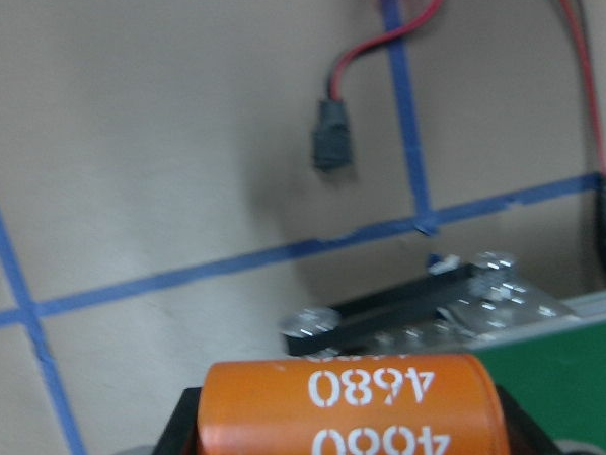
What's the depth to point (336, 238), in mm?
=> 278mm
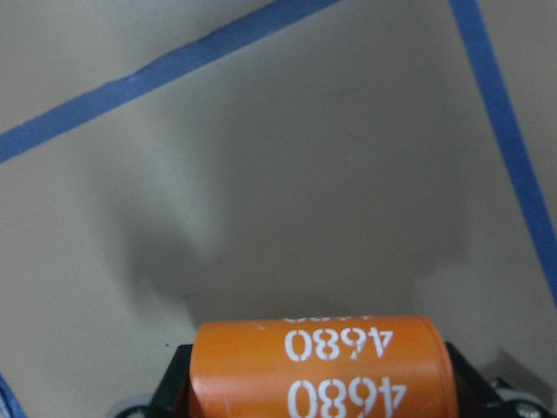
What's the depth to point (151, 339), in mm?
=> 174mm
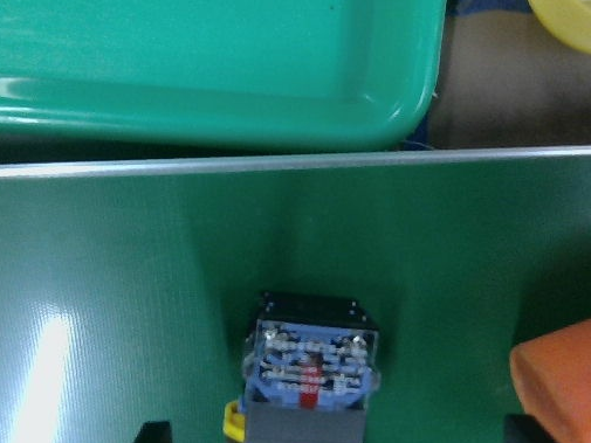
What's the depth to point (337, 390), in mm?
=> 149mm
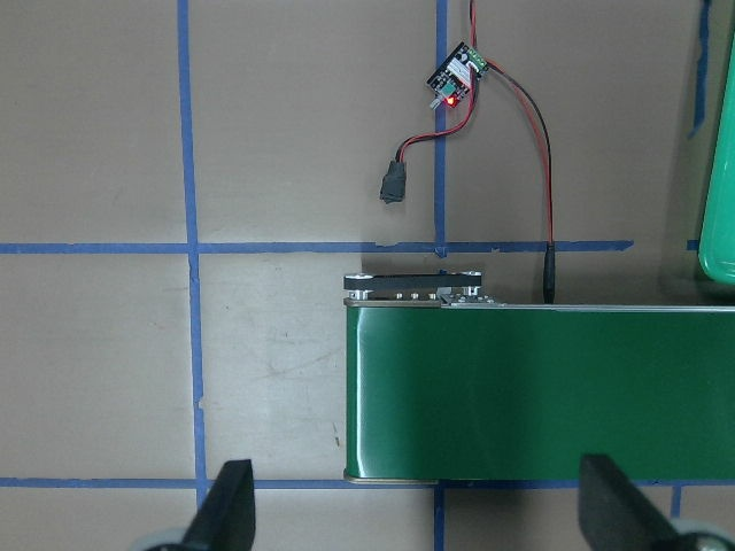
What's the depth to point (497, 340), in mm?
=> 449mm
